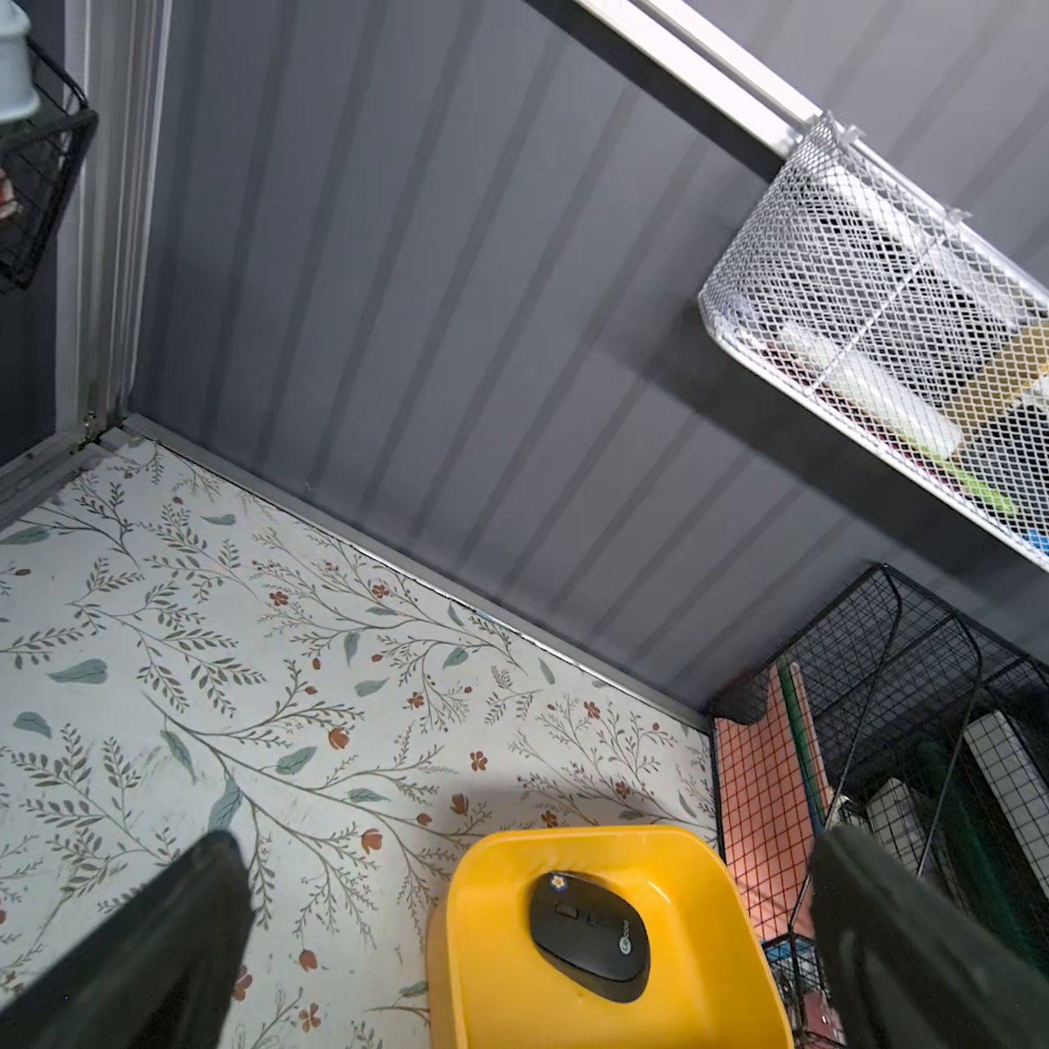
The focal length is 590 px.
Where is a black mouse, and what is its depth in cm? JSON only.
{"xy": [588, 936], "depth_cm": 40.9}
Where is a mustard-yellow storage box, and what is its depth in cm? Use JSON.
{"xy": [503, 954], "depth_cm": 39.8}
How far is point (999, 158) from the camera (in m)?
0.374
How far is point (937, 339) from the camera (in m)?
0.367
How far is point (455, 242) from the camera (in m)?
0.462
